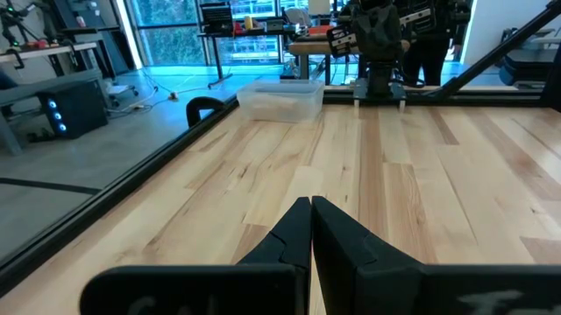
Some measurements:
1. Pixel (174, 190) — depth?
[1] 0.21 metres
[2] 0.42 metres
[2] 0.42 metres
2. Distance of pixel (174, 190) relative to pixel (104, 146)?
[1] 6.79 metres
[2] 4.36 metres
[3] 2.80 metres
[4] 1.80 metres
[3] 2.80 metres
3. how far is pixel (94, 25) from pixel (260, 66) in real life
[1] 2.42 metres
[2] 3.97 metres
[1] 2.42 metres
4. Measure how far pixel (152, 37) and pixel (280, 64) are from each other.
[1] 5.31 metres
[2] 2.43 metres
[2] 2.43 metres
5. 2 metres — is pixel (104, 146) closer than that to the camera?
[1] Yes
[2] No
[2] No
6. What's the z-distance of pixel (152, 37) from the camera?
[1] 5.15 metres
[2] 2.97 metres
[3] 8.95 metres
[1] 5.15 metres
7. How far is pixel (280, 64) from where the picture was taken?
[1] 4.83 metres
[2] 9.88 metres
[1] 4.83 metres
